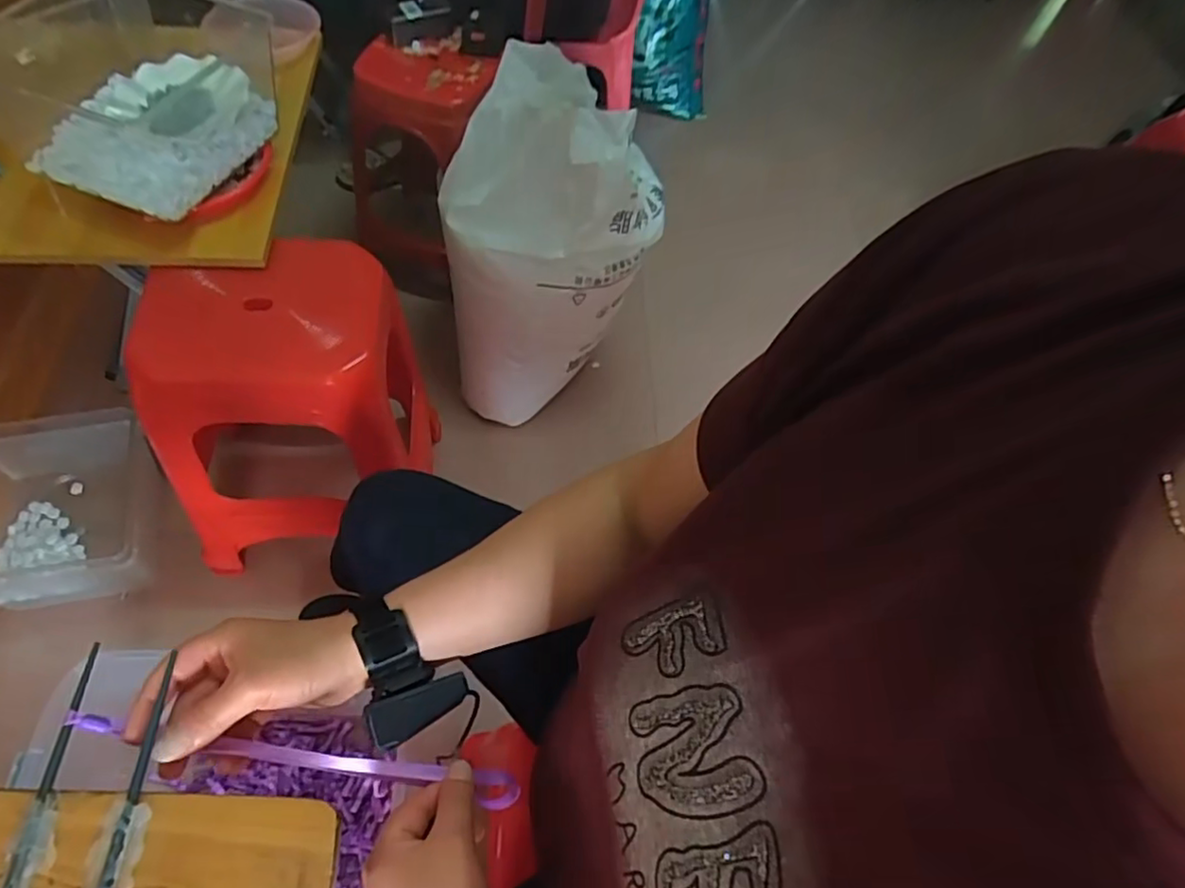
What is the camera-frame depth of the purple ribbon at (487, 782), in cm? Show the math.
Opposite edges: (72, 710), (520, 796)
True span across the line of sight: about 29.5 cm
Span in pixels = sqrt((520 - 72)^2 + (796 - 710)^2) = 456 px
Focal length: about 660 px
Depth = focal length * true span / span in pixels = 660 * 29.5 / 456 = 42.7 cm
